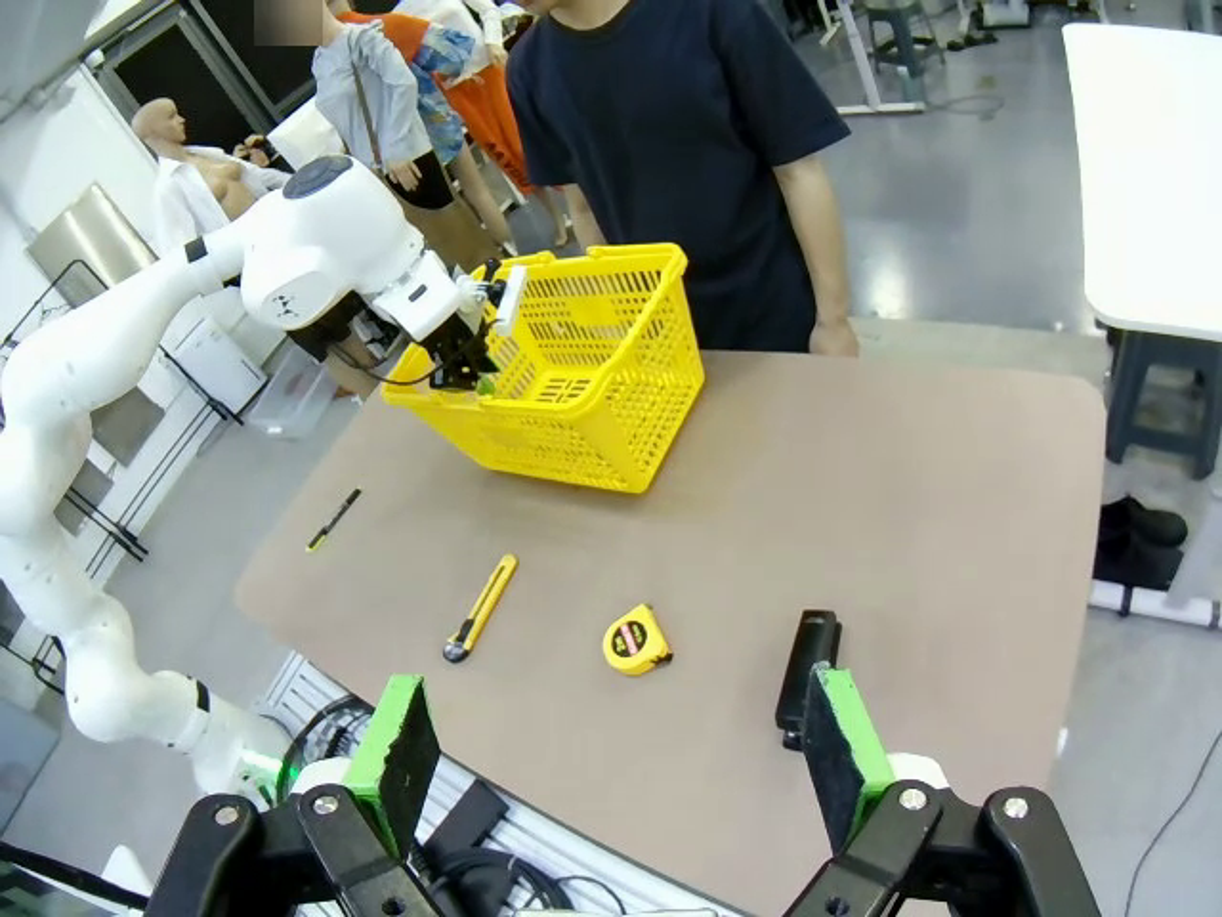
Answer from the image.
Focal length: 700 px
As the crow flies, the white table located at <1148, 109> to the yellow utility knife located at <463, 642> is 141.5 cm.
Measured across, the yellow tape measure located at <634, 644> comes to 6.0 cm.
